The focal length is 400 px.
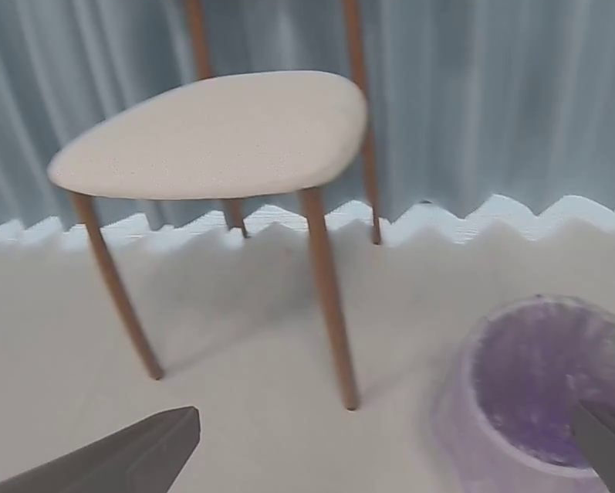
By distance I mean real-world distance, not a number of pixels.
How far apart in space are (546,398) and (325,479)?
0.337 metres

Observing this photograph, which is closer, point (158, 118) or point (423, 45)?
point (158, 118)

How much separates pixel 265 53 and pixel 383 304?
57.0 centimetres

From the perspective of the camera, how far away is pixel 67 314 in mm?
915

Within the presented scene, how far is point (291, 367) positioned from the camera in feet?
2.369

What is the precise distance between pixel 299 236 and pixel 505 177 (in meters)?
0.547

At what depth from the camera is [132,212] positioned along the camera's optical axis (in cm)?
107.8

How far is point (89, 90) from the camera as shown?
86.5 centimetres

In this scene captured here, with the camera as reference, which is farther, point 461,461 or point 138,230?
point 138,230

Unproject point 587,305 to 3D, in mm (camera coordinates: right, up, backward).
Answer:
(337, -78, -411)

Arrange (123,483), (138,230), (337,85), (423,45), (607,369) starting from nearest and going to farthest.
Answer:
(123,483) < (607,369) < (337,85) < (423,45) < (138,230)

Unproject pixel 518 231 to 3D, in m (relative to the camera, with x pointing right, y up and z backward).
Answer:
(0.516, 0.032, -0.896)

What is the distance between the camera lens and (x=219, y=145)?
1.435 ft

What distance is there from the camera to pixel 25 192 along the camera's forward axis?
1.077 meters

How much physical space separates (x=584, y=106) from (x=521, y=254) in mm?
376

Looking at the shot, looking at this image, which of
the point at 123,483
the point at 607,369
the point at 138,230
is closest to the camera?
the point at 123,483

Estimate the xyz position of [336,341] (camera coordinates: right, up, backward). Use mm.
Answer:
(36, -128, -538)

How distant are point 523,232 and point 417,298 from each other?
0.347m

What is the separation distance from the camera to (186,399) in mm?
711

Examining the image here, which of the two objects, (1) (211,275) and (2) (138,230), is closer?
(1) (211,275)

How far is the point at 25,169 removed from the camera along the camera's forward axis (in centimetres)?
102.7

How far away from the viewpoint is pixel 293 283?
887 mm

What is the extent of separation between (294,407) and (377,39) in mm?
673
